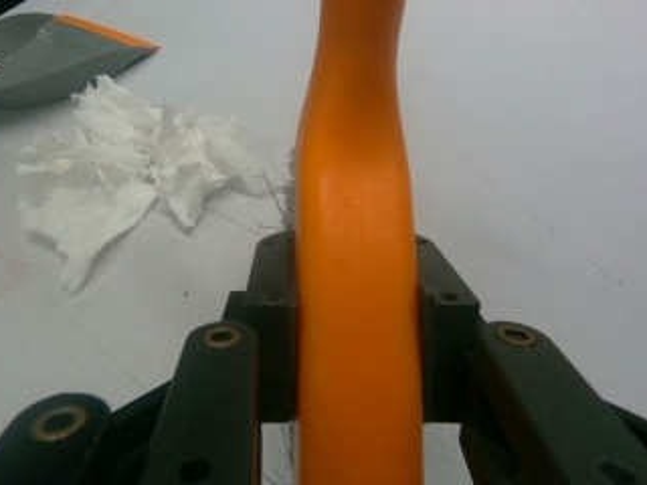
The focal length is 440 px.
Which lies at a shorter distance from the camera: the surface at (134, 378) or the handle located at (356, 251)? the handle located at (356, 251)
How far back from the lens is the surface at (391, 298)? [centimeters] ~8.0 cm
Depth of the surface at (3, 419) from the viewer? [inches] ~7.4 in
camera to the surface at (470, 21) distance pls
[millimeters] ~324 mm
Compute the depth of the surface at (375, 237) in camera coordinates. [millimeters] ~84 mm
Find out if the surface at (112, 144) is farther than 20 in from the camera no
